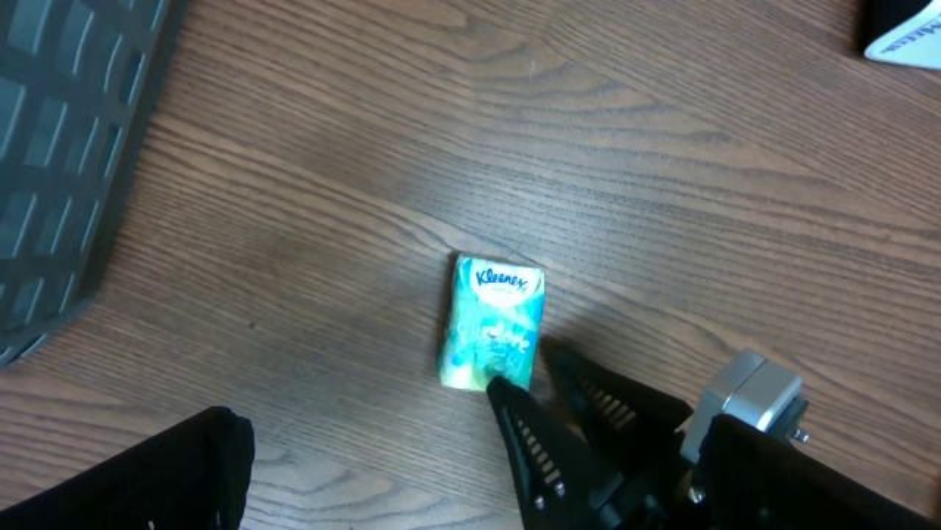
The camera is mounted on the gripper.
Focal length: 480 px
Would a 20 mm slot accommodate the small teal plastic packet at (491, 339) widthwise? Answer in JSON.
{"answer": false}
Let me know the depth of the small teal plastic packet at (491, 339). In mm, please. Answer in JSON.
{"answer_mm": 269}
